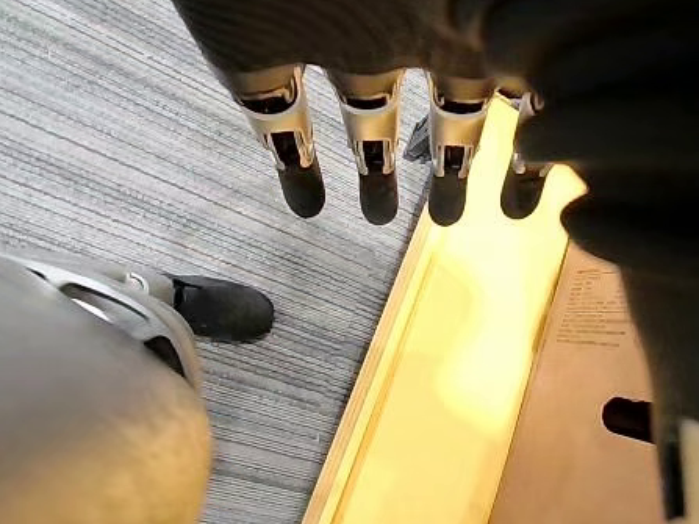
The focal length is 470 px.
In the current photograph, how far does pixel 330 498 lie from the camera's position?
356 millimetres

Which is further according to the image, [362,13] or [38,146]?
[38,146]

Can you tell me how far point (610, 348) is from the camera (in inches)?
13.61

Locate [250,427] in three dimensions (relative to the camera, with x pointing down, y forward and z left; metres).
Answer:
(0.192, 0.547, 0.112)

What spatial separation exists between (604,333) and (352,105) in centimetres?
32.2

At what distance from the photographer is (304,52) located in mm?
84

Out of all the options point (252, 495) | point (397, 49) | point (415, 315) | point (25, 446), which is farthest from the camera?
point (252, 495)

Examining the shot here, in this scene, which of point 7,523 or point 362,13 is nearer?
point 362,13

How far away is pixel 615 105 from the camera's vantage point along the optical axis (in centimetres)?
4.9

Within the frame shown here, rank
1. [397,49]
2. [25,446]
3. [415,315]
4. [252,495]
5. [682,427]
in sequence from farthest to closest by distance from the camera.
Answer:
[252,495]
[415,315]
[25,446]
[397,49]
[682,427]

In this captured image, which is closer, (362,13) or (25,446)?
(362,13)

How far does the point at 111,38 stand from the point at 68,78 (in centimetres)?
6.6

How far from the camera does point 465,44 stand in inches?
2.82

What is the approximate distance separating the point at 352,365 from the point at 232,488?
192 mm

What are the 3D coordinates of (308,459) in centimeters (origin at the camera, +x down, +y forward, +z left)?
(23.8, 56.0, 4.8)

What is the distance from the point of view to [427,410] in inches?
14.90

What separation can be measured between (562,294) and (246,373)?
357mm

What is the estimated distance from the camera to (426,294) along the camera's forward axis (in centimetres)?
40.5

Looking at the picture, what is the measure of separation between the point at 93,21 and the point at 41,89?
0.312 ft

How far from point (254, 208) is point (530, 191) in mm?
476

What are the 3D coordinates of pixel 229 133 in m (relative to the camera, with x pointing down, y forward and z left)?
(-0.152, 0.598, 0.141)

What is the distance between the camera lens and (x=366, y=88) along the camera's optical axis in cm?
11.5

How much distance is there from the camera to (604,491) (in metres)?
0.301
